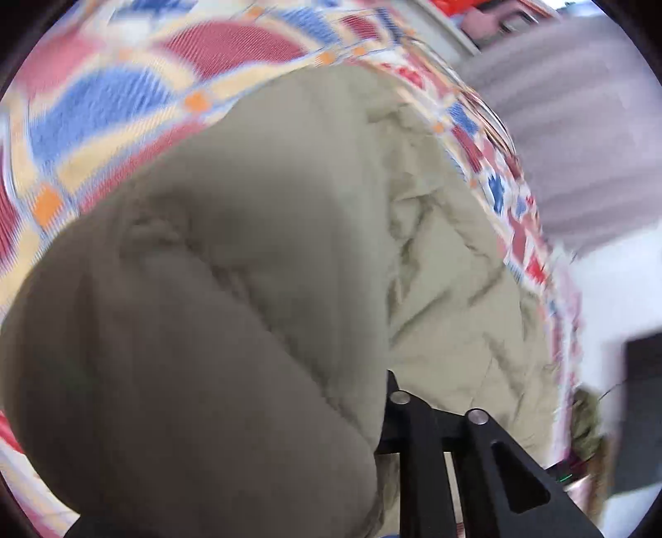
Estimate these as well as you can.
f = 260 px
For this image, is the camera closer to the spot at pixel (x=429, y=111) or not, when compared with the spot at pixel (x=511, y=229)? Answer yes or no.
Yes.
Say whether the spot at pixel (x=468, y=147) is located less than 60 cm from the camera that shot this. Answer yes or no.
Yes.
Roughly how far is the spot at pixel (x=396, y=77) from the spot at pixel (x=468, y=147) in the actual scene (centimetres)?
16.2 cm.
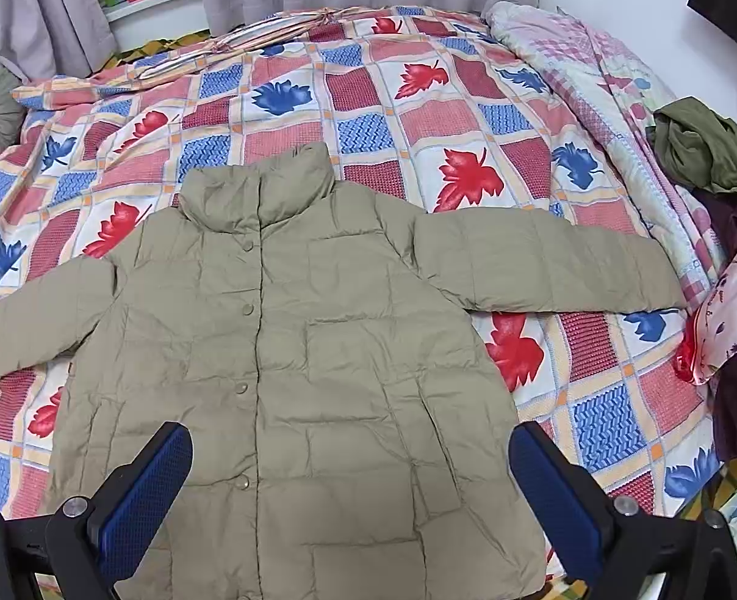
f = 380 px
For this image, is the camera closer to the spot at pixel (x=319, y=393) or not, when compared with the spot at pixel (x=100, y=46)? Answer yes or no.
Yes.
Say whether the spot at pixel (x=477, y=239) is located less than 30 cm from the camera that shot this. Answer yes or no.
No.
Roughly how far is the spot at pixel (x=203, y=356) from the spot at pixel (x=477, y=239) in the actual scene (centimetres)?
36.8 cm.
